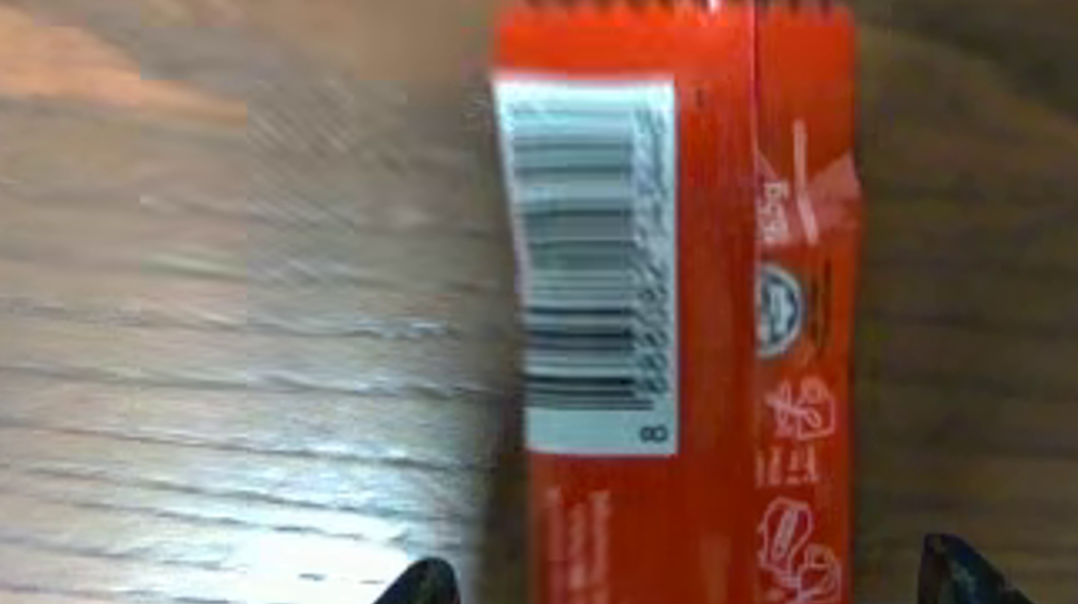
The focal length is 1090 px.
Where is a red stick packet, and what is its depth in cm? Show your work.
Location: (669, 85)
Opposite edges: (525, 426), (849, 413)
Span in pixels = sqrt((849 - 525)^2 + (426 - 413)^2) = 324 px
Actual span: about 3.0 cm
Distance = focal length * actual span / span in pixels = 1090 * 3.0 / 324 = 10.1 cm
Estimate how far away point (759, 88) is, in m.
0.097
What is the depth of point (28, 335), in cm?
10.5
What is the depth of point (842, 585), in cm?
10.1
